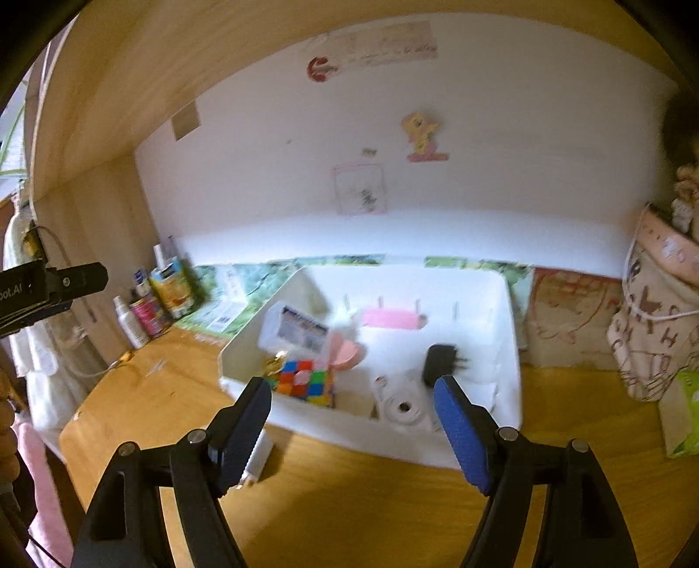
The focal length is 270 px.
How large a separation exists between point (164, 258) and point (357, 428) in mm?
569

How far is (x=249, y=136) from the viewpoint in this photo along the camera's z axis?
329 millimetres

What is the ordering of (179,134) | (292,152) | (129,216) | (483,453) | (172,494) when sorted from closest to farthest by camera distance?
1. (483,453)
2. (172,494)
3. (292,152)
4. (179,134)
5. (129,216)

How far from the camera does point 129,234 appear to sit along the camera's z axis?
0.46 meters

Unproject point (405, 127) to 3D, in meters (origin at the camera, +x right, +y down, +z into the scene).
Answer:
(0.062, -0.213, 0.263)

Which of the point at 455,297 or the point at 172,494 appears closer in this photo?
the point at 172,494

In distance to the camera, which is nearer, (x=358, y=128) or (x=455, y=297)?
(x=358, y=128)

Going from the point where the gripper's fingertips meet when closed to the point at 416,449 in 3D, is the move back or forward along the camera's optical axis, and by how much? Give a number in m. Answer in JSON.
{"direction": "forward", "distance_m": 0.074}

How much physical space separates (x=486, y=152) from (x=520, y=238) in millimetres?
117

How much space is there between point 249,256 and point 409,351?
1.087 feet

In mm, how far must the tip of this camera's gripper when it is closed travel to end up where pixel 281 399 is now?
123

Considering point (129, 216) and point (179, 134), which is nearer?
point (179, 134)

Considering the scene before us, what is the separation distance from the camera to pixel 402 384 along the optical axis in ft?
0.96

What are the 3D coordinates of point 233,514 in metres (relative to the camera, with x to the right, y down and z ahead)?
(-0.125, 0.216, 0.199)

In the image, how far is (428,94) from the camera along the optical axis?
0.23 meters

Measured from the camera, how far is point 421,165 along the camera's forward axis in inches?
11.25

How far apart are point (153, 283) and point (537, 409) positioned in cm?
73.9

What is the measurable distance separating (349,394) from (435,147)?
307 millimetres

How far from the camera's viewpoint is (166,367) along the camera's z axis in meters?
0.42

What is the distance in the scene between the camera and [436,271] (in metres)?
0.35

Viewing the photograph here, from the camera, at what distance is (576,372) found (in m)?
0.26

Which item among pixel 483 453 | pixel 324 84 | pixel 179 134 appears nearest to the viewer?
pixel 483 453

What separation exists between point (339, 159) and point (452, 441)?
1.113ft

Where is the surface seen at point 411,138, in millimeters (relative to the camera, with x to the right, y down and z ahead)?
(69, -202, 269)

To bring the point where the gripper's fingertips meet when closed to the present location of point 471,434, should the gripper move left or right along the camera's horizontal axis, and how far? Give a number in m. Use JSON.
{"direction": "right", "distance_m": 0.037}

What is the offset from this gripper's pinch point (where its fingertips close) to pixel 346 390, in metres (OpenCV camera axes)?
(-0.009, 0.064, 0.188)

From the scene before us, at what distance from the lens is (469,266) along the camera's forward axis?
13.27 inches
